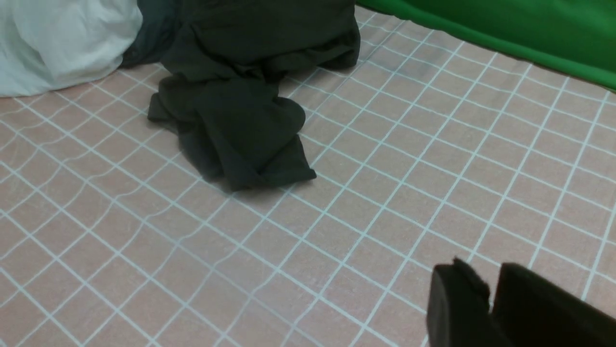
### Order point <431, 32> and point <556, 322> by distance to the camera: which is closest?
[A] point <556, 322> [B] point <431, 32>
[A]

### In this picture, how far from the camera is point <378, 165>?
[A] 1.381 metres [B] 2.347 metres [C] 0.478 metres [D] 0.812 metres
[C]

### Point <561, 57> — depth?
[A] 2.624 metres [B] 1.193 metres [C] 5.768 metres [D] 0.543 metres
[D]

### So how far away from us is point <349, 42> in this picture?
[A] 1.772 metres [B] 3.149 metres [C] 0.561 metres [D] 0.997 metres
[C]

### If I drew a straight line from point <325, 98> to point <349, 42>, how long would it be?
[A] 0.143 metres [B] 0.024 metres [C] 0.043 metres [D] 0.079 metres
[D]

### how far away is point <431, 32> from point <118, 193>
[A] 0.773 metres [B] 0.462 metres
[B]

